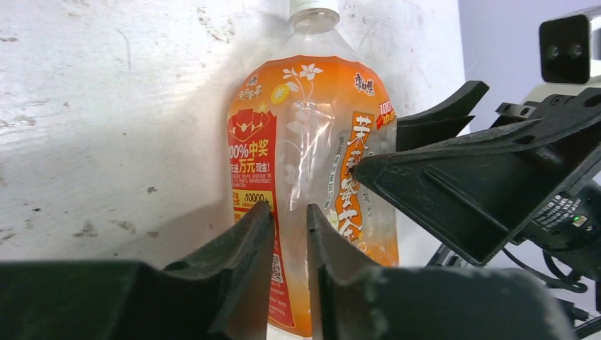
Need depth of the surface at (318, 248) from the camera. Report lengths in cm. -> I'd say 9 cm.
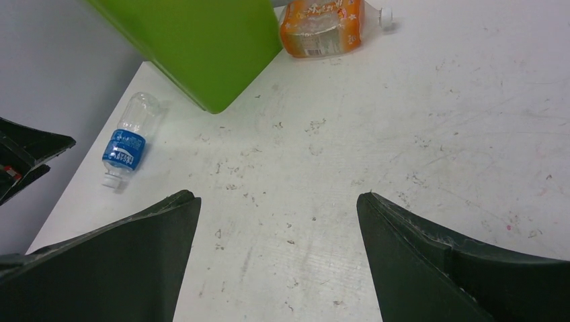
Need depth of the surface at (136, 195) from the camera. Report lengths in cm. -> I'd say 57 cm.
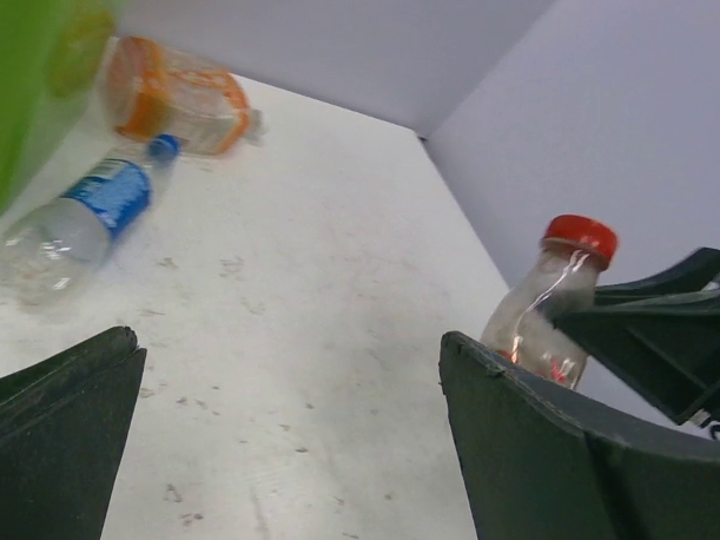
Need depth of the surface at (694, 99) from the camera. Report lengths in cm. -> I'd say 75 cm.
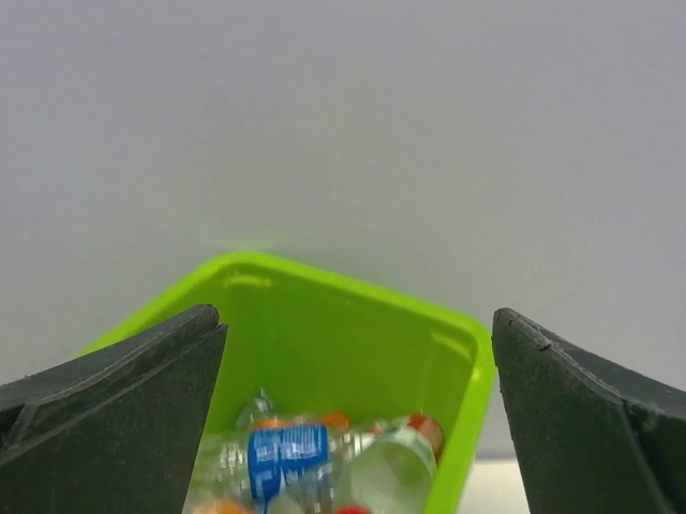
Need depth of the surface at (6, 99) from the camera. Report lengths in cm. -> I'd say 41 cm.
